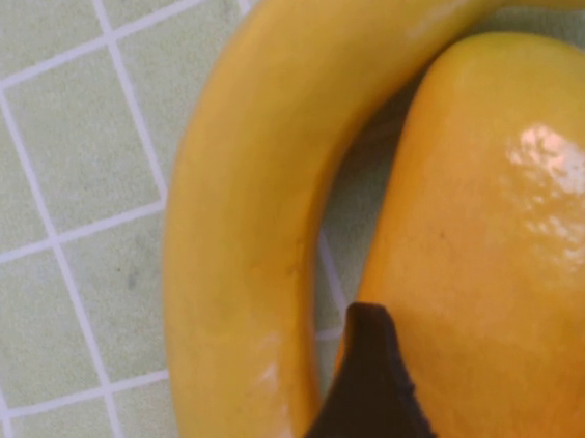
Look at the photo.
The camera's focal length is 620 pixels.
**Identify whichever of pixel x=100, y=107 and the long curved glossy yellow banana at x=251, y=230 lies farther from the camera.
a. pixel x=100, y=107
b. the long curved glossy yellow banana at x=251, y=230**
a.

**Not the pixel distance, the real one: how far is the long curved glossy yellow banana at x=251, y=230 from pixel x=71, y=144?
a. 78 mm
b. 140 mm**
a.

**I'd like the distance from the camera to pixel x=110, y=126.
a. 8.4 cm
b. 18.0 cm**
b.

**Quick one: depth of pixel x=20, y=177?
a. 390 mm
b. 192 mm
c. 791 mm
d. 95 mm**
b.

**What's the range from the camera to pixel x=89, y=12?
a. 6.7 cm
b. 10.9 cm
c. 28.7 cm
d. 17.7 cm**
d.

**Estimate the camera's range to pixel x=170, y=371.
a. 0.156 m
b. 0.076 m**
a.

